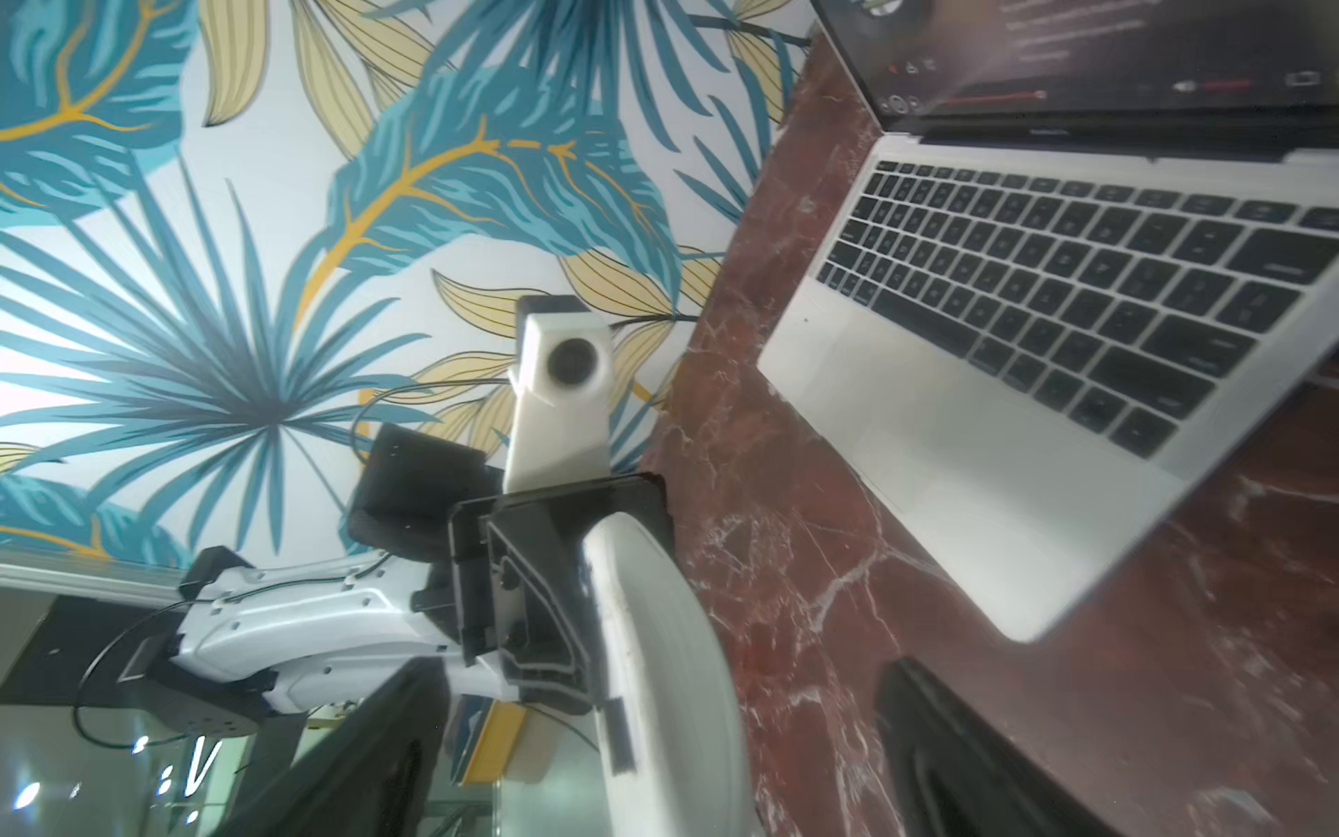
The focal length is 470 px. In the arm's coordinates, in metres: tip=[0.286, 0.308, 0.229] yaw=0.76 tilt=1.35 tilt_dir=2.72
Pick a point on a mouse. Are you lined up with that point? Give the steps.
Mouse: at (660, 653)
Spot straight below the gripper: (1140, 748)
Offset right in the image ~ -0.017 m
Offset up in the image ~ 0.009 m
Image right, in the arm's axes = (cos(yaw), sin(yaw)) = (cos(0.76), sin(0.76)) = (0.725, 0.689)
Image up, in the arm's axes = (-sin(yaw), cos(yaw)) = (-0.689, 0.725)
Move = offset right * image right + offset up * image up = -0.017 * (0.725, 0.689) + 0.009 * (-0.689, 0.725) = (-0.019, -0.005) m
New position = tip + move = (0.286, 0.308) + (-0.019, -0.005) = (0.267, 0.303) m
Length of the move = sqrt((-0.019)**2 + (-0.005)**2) = 0.01965 m
Lined up (within 0.02 m)? 0.01965 < 0.02, so yes
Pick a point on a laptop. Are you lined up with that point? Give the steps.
Laptop: at (1050, 326)
Spot straight below the gripper: (1140, 748)
Offset right in the image ~ 0.053 m (as if seen from straight overhead; perspective puts the point's pixel left of the landing spot)
Offset up in the image ~ 0.166 m
Image right, in the arm's axes = (cos(yaw), sin(yaw)) = (cos(0.76), sin(0.76)) = (0.725, 0.689)
Image up, in the arm's axes = (-sin(yaw), cos(yaw)) = (-0.689, 0.725)
Move = offset right * image right + offset up * image up = 0.053 * (0.725, 0.689) + 0.166 * (-0.689, 0.725) = (-0.076, 0.157) m
New position = tip + move = (0.286, 0.308) + (-0.076, 0.157) = (0.210, 0.465) m
Length of the move = sqrt((-0.076)**2 + 0.157**2) = 0.174 m
Lined up (within 0.02 m)? 0.174 >= 0.02, so no
